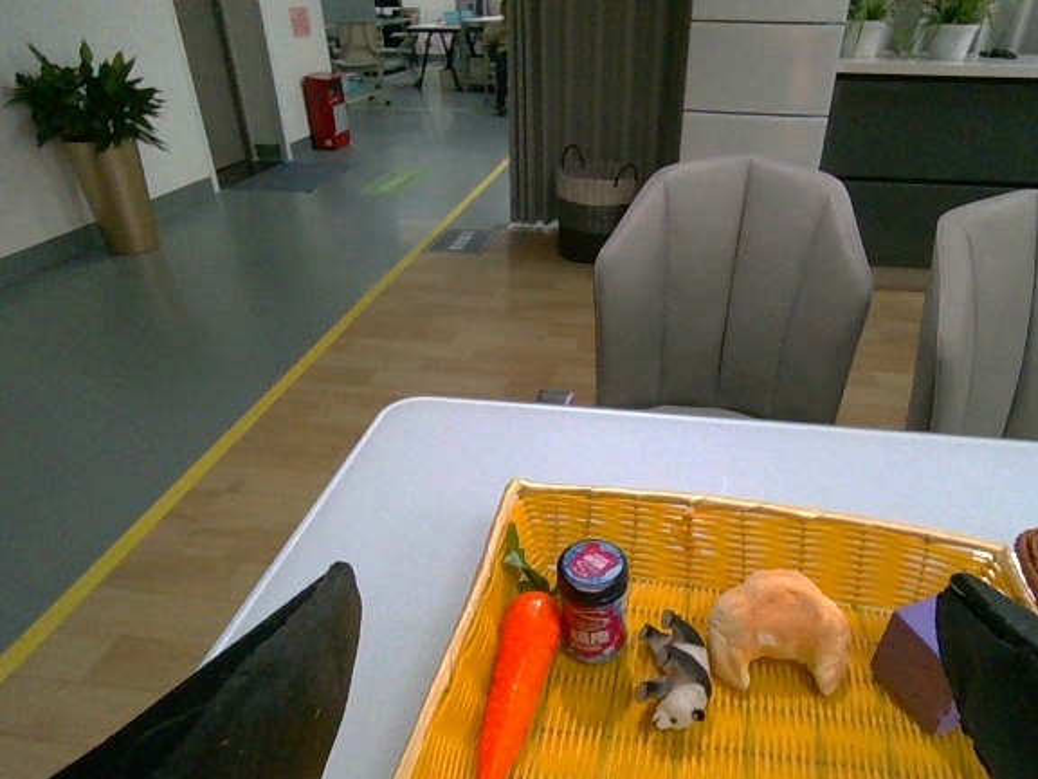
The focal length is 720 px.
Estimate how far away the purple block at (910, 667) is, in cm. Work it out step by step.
Actual size ≈ 7.8 cm
Endpoints: (899, 609), (923, 729)
Apparent size = √((923 − 899)² + (729 − 609)²) = 122 px
Depth = focal length × actual size ÷ apparent size = 720 × 7.8 ÷ 122 = 46.0 cm
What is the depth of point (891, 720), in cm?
46.1
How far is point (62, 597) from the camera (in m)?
1.58
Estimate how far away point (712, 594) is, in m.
0.56
